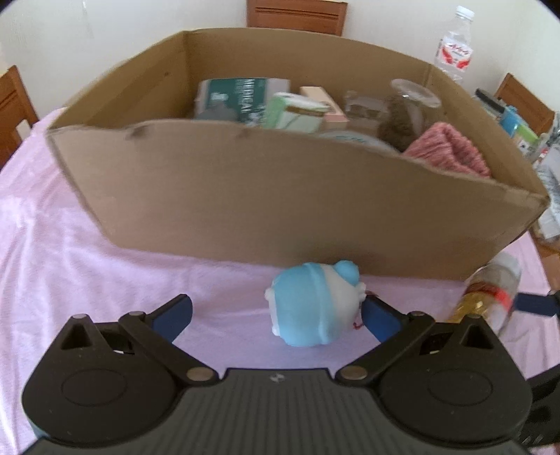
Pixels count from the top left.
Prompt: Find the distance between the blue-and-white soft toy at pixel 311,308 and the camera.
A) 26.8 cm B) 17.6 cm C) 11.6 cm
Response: C

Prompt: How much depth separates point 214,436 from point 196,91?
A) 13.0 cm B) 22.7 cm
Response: B

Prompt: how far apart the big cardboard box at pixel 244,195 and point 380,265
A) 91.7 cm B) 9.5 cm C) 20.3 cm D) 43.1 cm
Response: B

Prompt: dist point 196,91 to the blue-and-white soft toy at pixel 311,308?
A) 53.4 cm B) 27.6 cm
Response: B

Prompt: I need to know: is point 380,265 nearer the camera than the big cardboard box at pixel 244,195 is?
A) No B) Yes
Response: A

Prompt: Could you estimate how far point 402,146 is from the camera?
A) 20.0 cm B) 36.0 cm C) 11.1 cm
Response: A

